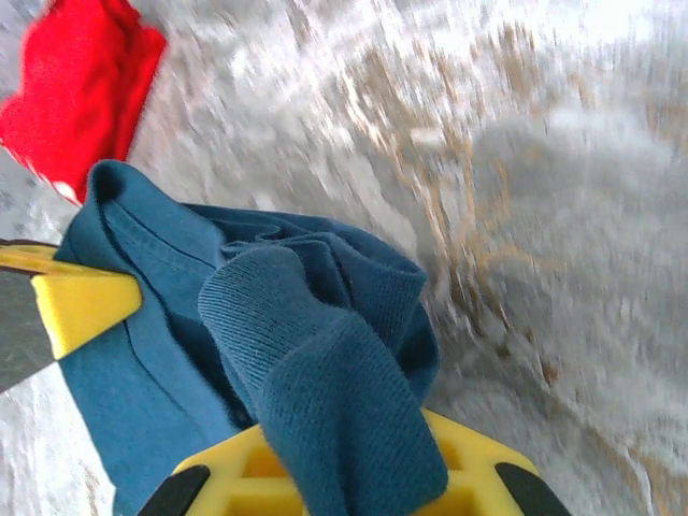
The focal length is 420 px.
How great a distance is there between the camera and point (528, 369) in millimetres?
137

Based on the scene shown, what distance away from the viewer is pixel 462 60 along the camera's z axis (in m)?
0.167

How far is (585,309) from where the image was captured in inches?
5.06

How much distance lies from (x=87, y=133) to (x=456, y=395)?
0.345 m

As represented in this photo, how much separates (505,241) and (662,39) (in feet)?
0.246

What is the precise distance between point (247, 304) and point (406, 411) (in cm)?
3.0

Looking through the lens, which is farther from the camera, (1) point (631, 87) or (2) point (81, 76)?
(2) point (81, 76)

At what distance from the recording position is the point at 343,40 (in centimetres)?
21.0

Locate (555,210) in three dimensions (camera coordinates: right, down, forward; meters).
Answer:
(0.069, -0.016, 0.138)

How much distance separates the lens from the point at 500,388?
0.141 m

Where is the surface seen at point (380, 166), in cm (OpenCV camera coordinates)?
(1.5, -4.1, 18.5)

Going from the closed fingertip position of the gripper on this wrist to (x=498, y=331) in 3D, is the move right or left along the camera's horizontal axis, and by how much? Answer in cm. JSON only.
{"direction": "right", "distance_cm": 5.1}

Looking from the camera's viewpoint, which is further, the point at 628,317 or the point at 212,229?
the point at 212,229

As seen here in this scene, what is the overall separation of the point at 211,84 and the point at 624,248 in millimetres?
263

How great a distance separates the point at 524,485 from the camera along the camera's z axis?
5.7 cm

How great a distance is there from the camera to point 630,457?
0.117m

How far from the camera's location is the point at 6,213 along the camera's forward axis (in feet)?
1.762

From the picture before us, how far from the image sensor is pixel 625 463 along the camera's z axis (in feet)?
0.385

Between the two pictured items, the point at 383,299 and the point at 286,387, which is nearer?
the point at 286,387

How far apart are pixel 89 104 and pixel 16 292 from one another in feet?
0.747

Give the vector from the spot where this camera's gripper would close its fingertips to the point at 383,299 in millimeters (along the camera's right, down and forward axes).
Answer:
(8, -25, 10)

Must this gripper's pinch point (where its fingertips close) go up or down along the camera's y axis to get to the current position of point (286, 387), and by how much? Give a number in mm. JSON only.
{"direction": "up", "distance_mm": 17}

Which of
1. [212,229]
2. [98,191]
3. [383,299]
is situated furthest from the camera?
[98,191]

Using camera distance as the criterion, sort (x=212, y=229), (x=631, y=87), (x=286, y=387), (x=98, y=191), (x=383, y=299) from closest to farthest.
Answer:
1. (x=286, y=387)
2. (x=383, y=299)
3. (x=631, y=87)
4. (x=212, y=229)
5. (x=98, y=191)

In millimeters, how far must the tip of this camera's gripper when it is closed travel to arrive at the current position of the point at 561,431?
76

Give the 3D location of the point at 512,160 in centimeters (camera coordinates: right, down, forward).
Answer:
(5.9, -3.5, 14.9)

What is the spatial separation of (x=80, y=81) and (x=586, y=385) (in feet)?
1.257
